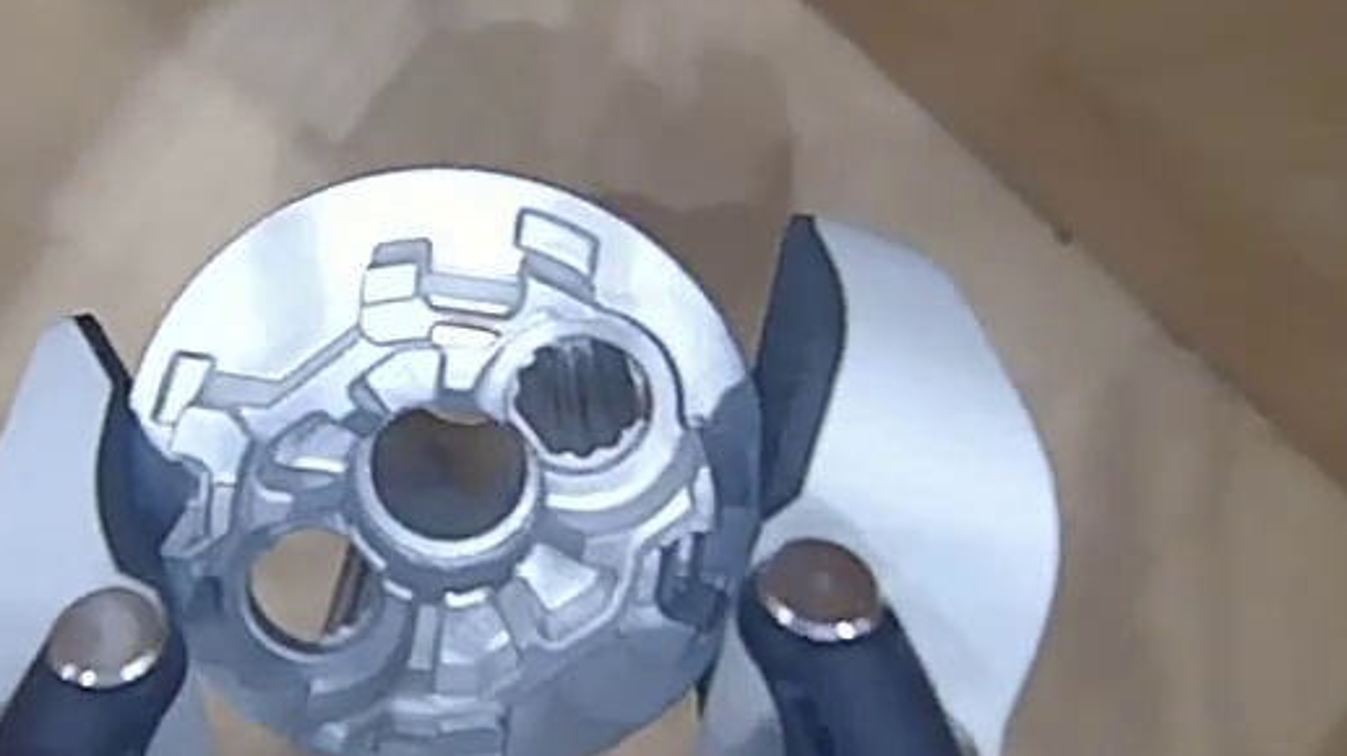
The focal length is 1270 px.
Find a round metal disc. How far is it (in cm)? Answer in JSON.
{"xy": [431, 517], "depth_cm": 10.4}
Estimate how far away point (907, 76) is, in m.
0.190
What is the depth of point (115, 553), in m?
0.096
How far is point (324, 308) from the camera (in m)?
0.107
